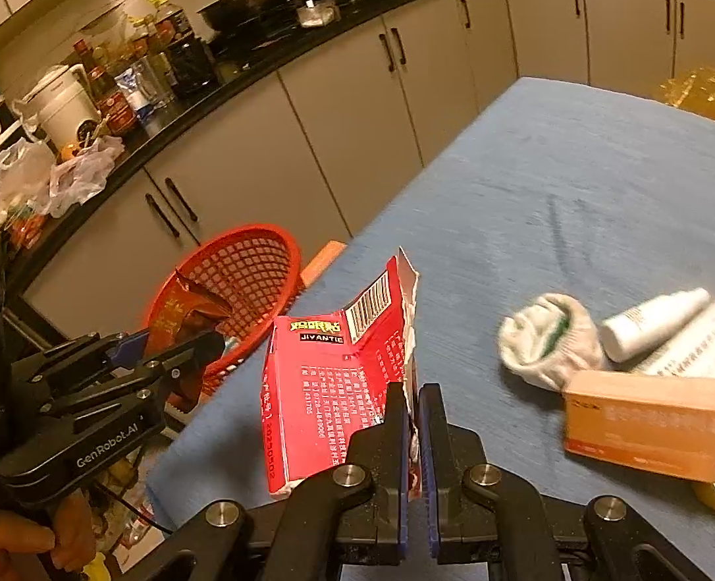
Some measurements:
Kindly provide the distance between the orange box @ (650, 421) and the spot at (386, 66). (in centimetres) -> Around 119.3 centimetres.
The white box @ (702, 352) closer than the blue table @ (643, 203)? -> Yes.
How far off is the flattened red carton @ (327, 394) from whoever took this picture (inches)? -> Around 5.8 inches.
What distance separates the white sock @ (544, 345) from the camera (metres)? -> Around 0.227 metres.
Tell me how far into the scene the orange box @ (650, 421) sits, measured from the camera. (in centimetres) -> Around 16.1 centimetres.
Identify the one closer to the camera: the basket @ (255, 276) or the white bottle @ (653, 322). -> The white bottle.
